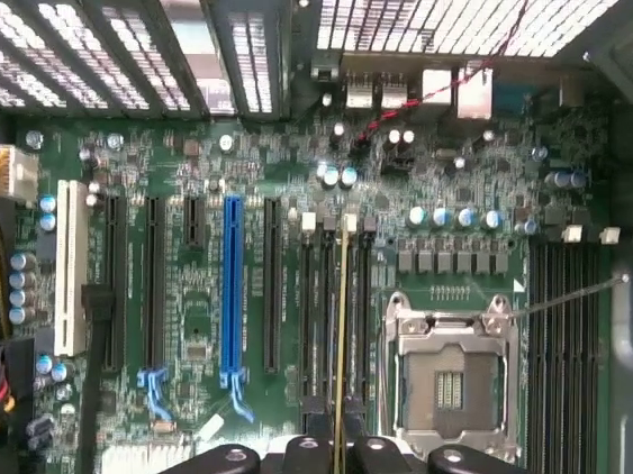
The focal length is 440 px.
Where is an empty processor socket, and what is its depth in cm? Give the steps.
Pixel: (449, 376)
Edge pixels: (394, 374), (517, 377)
Apparent size = √((517 - 394)² + (377 - 374)²) = 123 px
Actual size ≈ 6.8 cm
Distance from the camera = focal length · actual size / apparent size = 440 · 6.8 / 123 = 24.3 cm
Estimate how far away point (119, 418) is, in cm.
23.2
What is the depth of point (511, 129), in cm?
24.3
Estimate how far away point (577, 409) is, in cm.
24.0
